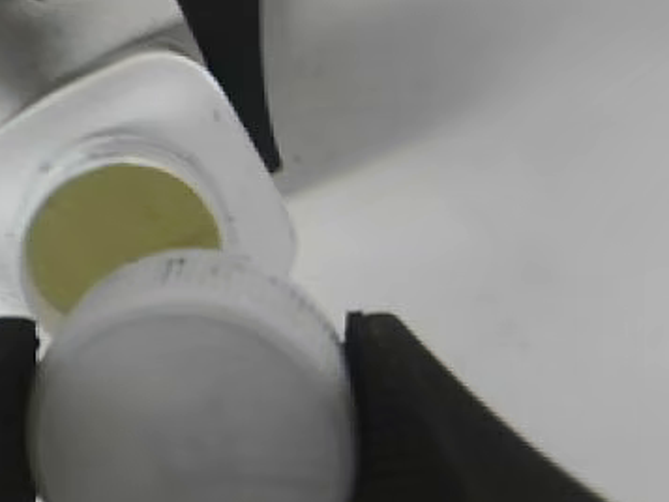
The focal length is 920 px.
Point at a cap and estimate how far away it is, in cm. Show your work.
Position in the image: (193, 448)
Edges: (30, 424), (353, 424)
Apparent size = 353 - 30 = 323 px
Physical size: about 3.7 cm
Depth = focal length * physical size / apparent size = 920 * 3.7 / 323 = 10.5 cm
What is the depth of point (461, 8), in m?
0.264
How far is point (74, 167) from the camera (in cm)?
14.6
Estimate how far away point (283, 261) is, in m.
0.177
